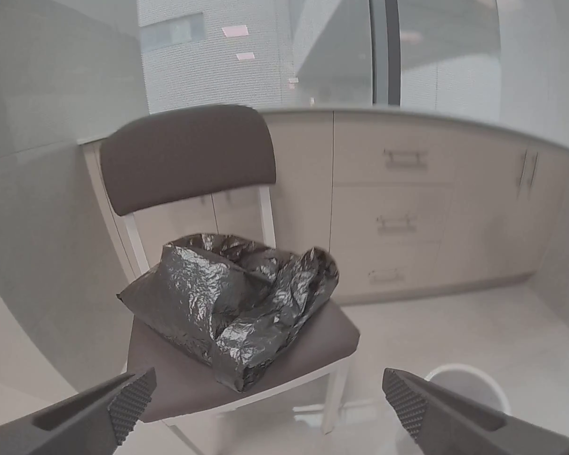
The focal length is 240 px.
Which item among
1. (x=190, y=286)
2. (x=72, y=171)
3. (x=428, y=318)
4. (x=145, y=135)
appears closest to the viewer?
(x=190, y=286)

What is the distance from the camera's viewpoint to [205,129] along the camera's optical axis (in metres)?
0.495

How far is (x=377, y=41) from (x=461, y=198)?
847 millimetres

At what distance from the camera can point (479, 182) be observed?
2.495 feet

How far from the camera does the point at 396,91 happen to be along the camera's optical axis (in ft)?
3.365

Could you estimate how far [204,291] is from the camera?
0.296m

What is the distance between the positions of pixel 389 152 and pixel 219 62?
0.887 m

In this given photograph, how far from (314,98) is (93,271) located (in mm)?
1186

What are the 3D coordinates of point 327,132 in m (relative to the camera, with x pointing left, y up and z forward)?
(-0.125, 0.274, 0.686)

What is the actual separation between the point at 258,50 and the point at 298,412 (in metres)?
1.448

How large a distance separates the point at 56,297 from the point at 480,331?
5.004 feet

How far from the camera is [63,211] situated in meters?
0.544

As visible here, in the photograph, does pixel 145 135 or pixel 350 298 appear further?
pixel 350 298

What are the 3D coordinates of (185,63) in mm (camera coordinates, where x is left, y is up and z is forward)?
(459, 805, 1004)

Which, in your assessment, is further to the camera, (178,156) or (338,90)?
(338,90)

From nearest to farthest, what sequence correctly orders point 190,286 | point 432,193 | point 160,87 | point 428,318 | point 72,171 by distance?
point 190,286 → point 72,171 → point 432,193 → point 428,318 → point 160,87

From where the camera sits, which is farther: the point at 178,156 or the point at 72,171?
the point at 72,171

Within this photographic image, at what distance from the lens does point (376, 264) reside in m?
0.882

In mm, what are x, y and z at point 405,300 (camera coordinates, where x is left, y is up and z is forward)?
(-571, -328, 1043)

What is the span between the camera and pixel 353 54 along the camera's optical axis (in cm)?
103.8

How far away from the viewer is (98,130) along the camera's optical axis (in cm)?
70.5

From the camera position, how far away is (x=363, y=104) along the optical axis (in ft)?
2.151

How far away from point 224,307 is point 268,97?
109.4 centimetres
